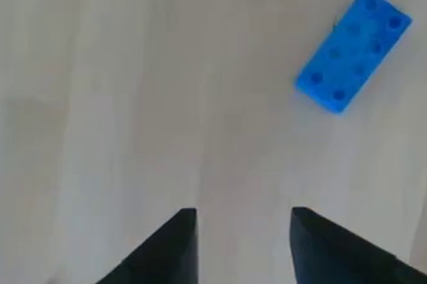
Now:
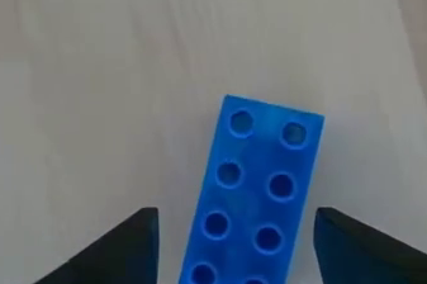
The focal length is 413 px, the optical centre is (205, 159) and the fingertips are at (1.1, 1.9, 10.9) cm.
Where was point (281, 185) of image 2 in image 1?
[374, 48]
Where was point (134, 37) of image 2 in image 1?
out of view
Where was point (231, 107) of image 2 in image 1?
out of view
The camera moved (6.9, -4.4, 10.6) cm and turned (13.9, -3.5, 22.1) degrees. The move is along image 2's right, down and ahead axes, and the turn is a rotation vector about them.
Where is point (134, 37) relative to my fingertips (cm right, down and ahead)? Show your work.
Match in image 1: out of view, so can't triangulate
Depth by eye ≈ 15.8 cm
Right of the camera = (x - centre x) · depth / focal length = (134 - 205) · 15.8 / 413 = -2.7 cm
Down from the camera = (y - centre y) · depth / focal length = (37 - 159) · 15.8 / 413 = -4.7 cm
From the fingertips = (right, down, depth) - fingertips = (-2.7, -4.7, 15.8) - (1.1, 1.9, 10.9) = (-3.8, -6.6, 4.9) cm
Would closing now pinch that exact spot? no
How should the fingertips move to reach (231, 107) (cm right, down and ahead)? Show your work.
Match in image 1: out of view, so can't triangulate
Depth by eye ≈ 13.0 cm
Right of the camera = (x - centre x) · depth / focal length = (231 - 205) · 13.0 / 413 = 0.8 cm
Down from the camera = (y - centre y) · depth / focal length = (107 - 159) · 13.0 / 413 = -1.6 cm
From the fingertips = (right, down, depth) - fingertips = (0.8, -1.6, 13.0) - (1.1, 1.9, 10.9) = (-0.3, -3.5, 2.1) cm
Would closing now pinch that exact spot? no
